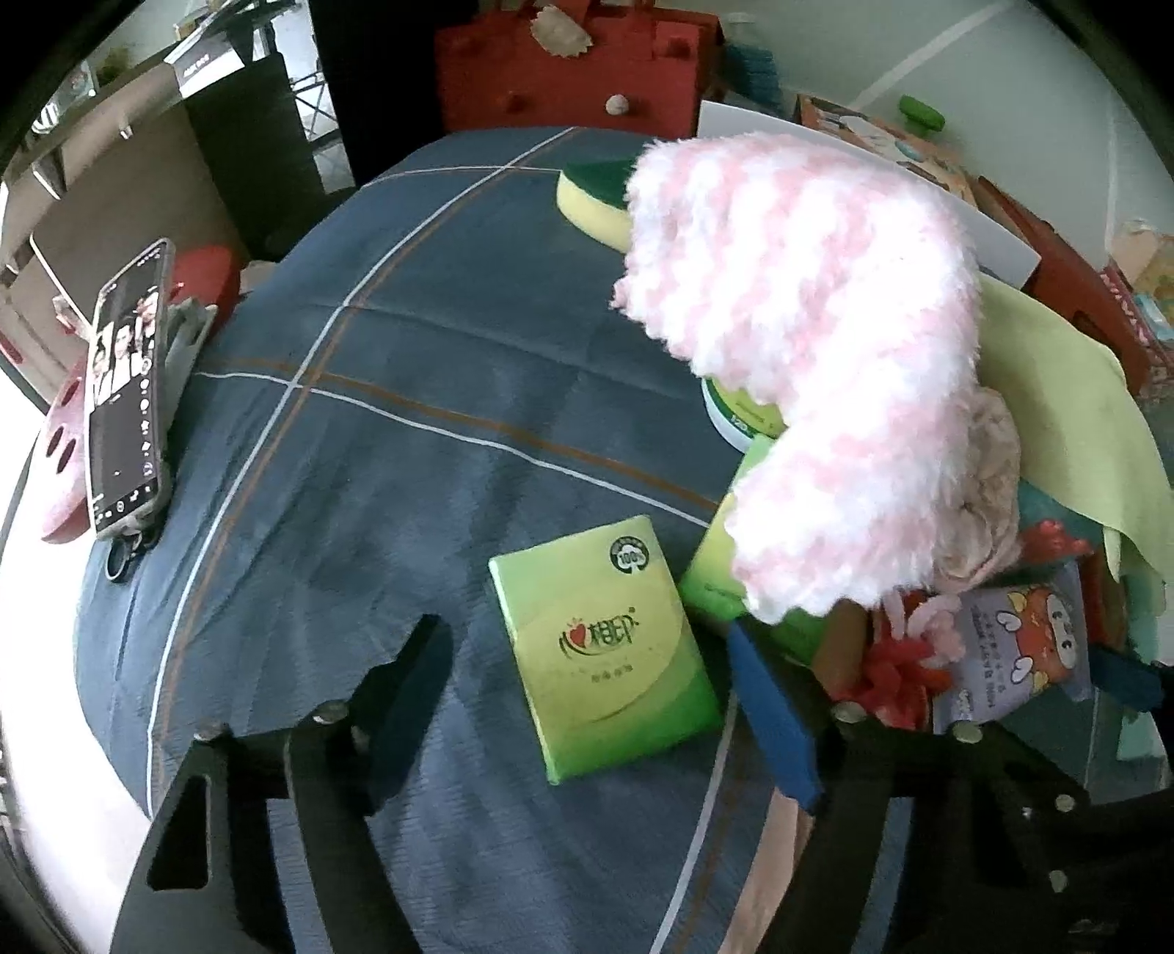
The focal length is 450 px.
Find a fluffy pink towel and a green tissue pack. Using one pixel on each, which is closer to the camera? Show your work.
Fluffy pink towel: pixel (808, 276), depth ≈ 8.4 cm
Green tissue pack: pixel (609, 660), depth ≈ 10.7 cm
Comparison: 8.4 < 10.7
Closer: fluffy pink towel
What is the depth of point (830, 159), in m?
0.073
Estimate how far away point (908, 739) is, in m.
0.061
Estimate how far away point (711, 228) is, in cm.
9.7
